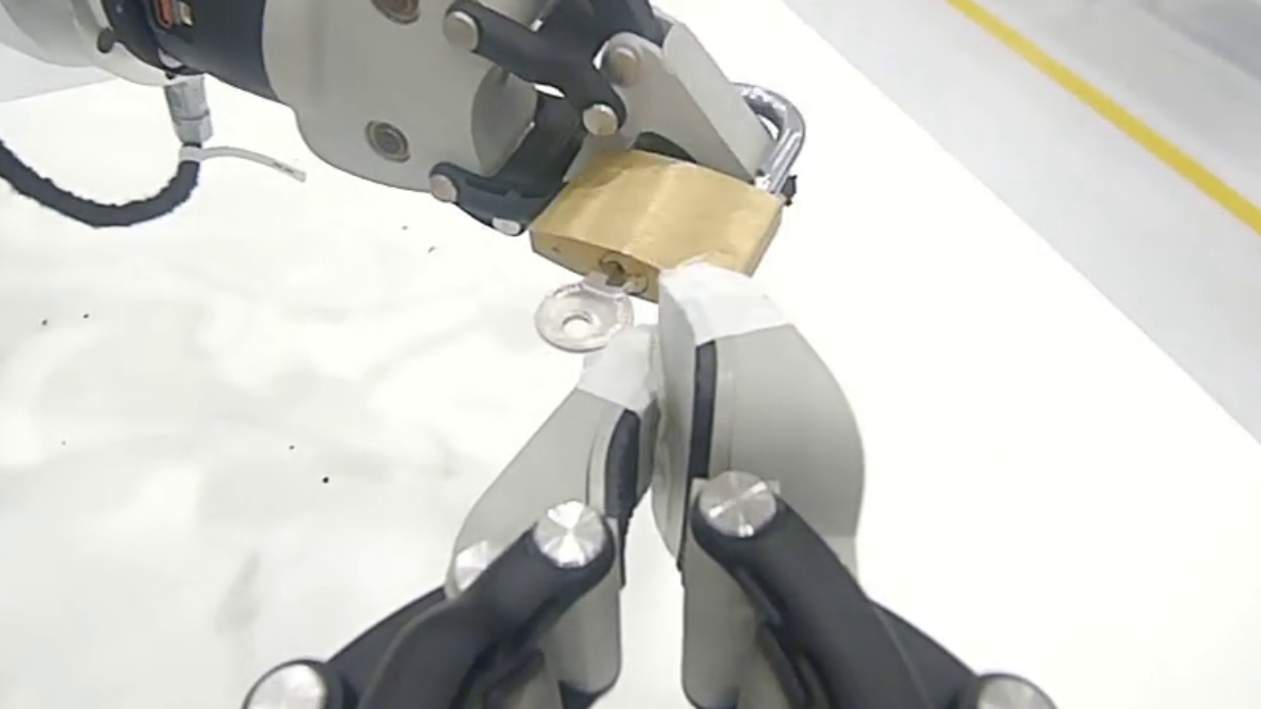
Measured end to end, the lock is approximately 4.8 centimeters.
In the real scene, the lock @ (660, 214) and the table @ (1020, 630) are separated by 25.2 centimeters, point to point.
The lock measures 3.2 centimeters across.
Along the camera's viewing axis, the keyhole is 16.3 centimeters out.
